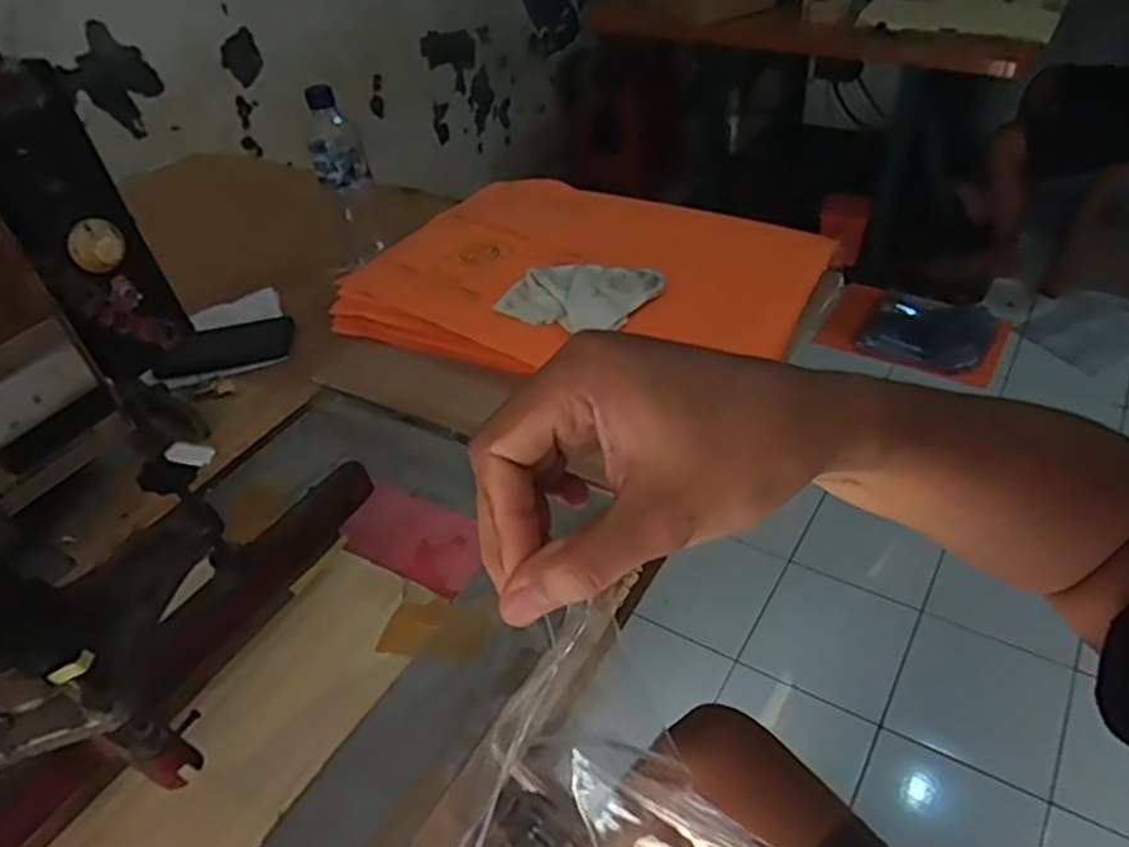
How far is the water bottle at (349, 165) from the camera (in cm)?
96.5
